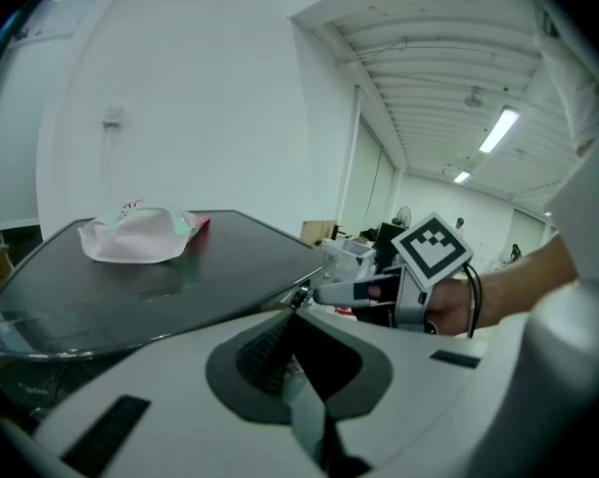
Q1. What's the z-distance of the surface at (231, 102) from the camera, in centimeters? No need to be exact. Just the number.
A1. 61

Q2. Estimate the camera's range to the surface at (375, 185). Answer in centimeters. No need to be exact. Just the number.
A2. 304

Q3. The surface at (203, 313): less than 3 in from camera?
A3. No

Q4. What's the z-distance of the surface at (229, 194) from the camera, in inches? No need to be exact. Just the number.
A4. 32

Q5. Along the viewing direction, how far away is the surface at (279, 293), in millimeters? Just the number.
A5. 181

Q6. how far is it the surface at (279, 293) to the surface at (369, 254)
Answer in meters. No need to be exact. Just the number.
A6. 1.45

